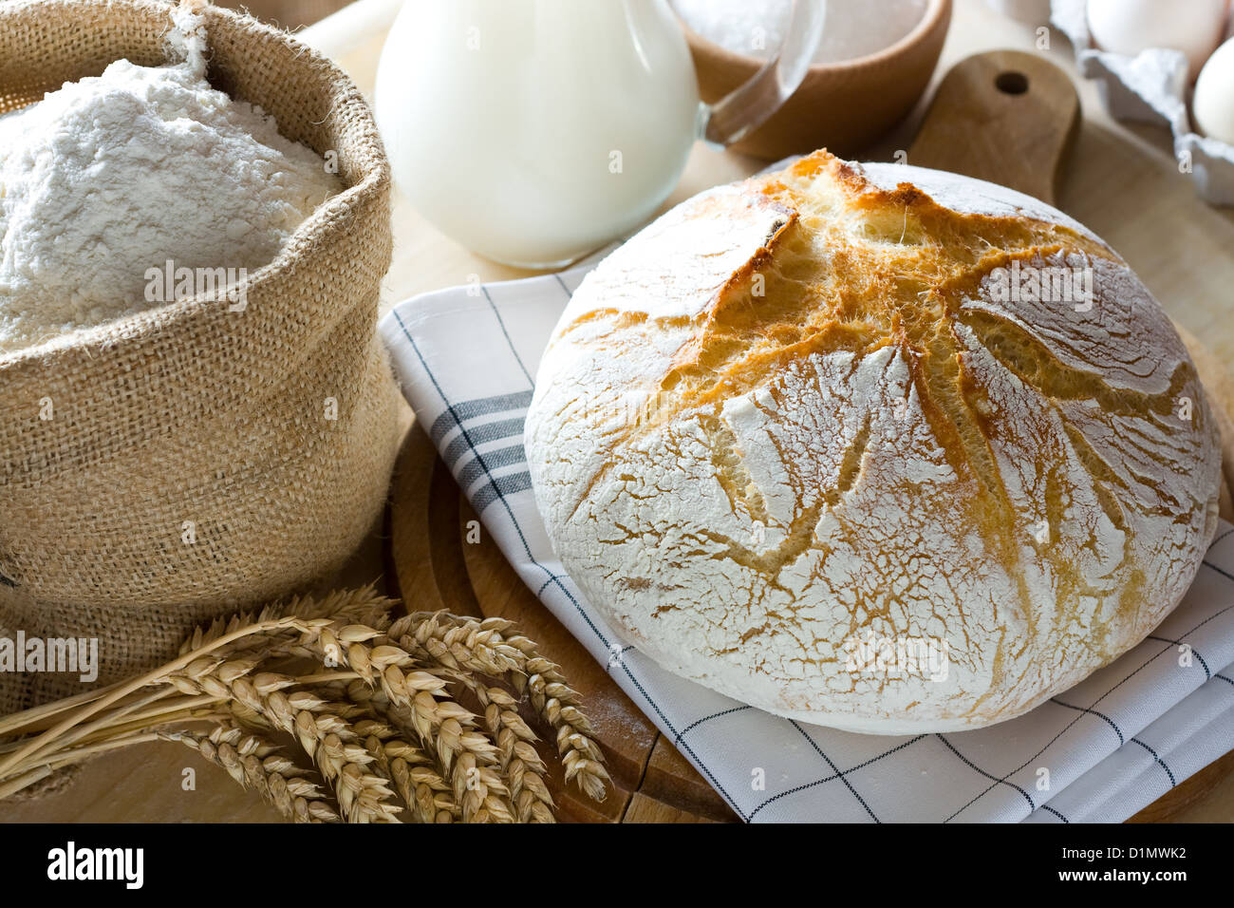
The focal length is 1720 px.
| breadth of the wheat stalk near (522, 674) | 1.3 cm |
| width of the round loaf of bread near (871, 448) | 21.4 cm |
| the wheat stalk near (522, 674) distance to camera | 55.1 cm |
